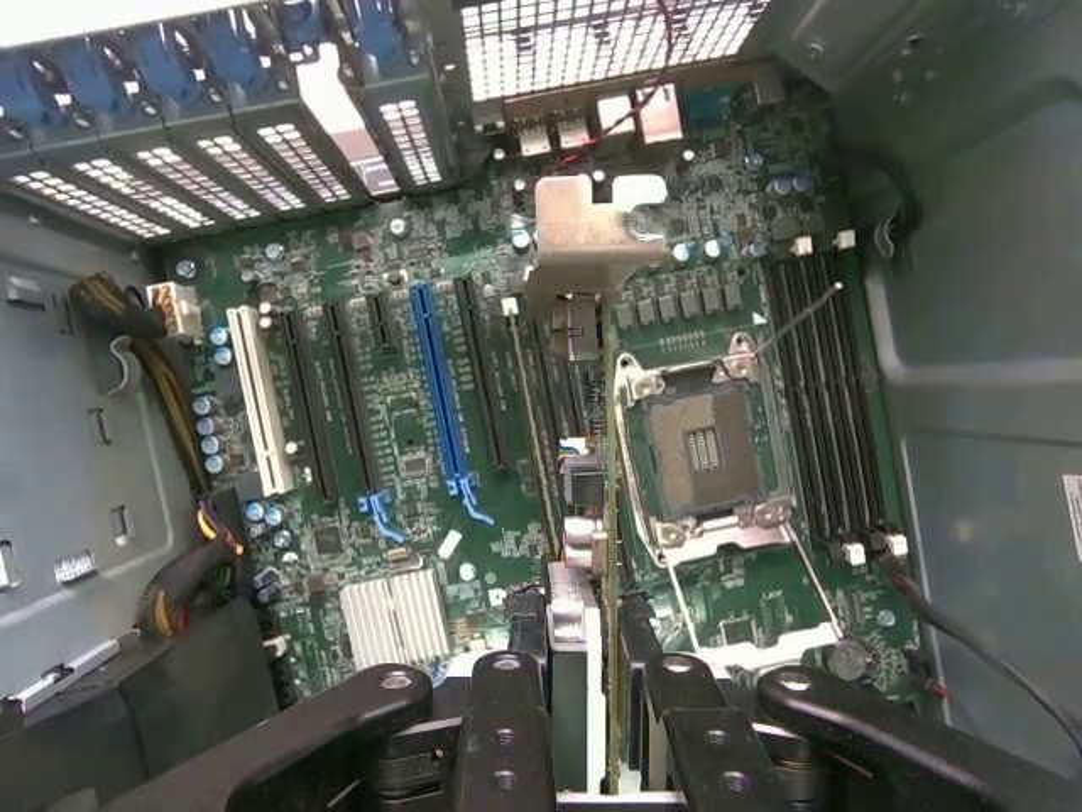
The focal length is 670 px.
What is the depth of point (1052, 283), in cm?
21.5
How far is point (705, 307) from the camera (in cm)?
31.1
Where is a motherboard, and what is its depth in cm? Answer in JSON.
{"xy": [408, 466], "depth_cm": 31.2}
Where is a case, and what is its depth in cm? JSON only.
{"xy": [590, 44], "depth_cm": 24.3}
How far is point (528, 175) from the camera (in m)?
0.31
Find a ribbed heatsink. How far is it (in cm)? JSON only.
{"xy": [393, 619], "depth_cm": 30.9}
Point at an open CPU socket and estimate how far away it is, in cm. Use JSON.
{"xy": [702, 440], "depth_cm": 31.5}
